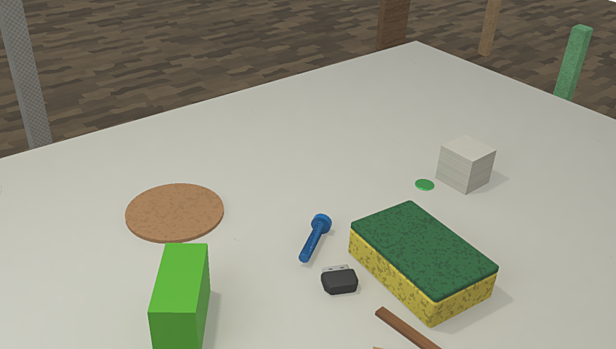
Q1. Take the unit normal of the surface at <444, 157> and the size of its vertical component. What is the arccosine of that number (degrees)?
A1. 90

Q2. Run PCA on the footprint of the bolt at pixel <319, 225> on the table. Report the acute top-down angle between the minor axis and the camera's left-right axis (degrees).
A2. 17

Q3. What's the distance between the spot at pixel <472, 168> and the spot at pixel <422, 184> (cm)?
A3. 6

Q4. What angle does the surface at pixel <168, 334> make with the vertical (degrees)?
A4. 0

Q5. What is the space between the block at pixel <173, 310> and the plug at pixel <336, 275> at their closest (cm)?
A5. 9

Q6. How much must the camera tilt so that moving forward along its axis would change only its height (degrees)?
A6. 57

